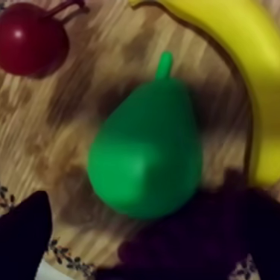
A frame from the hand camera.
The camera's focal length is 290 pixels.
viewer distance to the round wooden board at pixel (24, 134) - 22.6 centimetres.
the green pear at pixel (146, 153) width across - 7.7 centimetres.
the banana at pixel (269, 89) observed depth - 14.7 centimetres.
